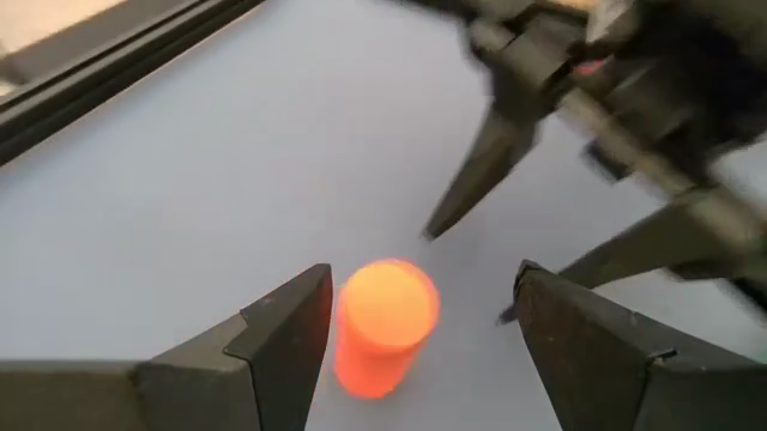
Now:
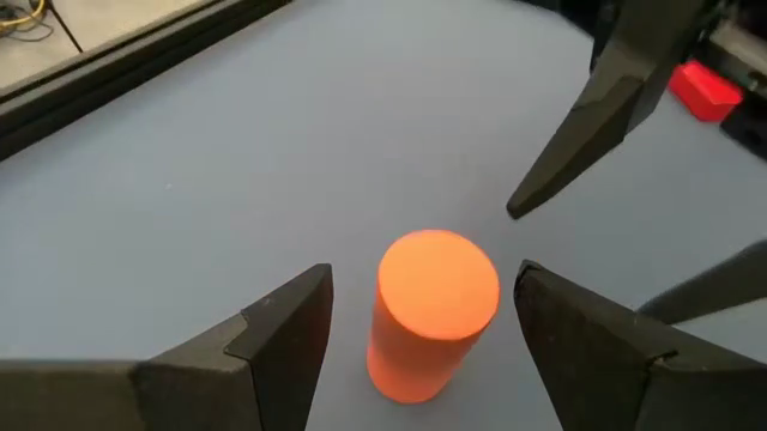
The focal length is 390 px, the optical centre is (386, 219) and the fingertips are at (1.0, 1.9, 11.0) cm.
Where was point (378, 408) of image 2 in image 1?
[344, 402]
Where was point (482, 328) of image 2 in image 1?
[424, 337]
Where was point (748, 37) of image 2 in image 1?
[589, 95]
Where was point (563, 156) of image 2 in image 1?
[462, 192]
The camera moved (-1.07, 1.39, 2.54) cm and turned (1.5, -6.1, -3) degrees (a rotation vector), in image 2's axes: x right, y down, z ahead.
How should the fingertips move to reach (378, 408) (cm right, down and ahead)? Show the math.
In image 1: (344, 402)
Lens distortion: small
Without the rotation = (344, 402) rotated by (-1.5, 6.1, 3) degrees = (376, 412)
Parallax in y = 412 − 408 = 4 px, too small to triangulate
Depth ≈ 12.9 cm
Right of the camera = (x − centre x) × depth / focal length = (378 − 386) × 12.9 / 390 = -0.3 cm
Down from the camera = (y − centre y) × depth / focal length = (408 − 219) × 12.9 / 390 = 6.3 cm
Offset = (right, down, depth) − fingertips = (-0.3, 6.3, 12.9) − (1.0, 1.9, 11.0) = (-1.3, 4.4, 1.9) cm
Between the fingers? no
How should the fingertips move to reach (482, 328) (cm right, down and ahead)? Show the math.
In image 1: (424, 337)
Lens distortion: small
Without the rotation = (424, 337) rotated by (-1.5, 6.1, 3) degrees = (460, 353)
Parallax in y = 353 − 328 = 25 px
Pixels from centre = 353 − 219 = 134 px
Depth = (focal length × move down − pixels from centre × move ahead) / parallax = (390 × 1.39 − 134 × 2.54) / 25 = (542.1 − 340.36) / 25 = 201.74 / 25 = 8.1 cm
Right of the camera = (x − centre x) × depth / focal length = (482 − 386) × 8.1 / 390 = 2.0 cm
Down from the camera = (y − centre y) × depth / focal length = (328 − 219) × 8.1 / 390 = 2.3 cm
Offset = (right, down, depth) − fingertips = (2.0, 2.3, 8.1) − (1.0, 1.9, 11.0) = (1.0, 0.4, -2.9) cm
Between the fingers? maybe
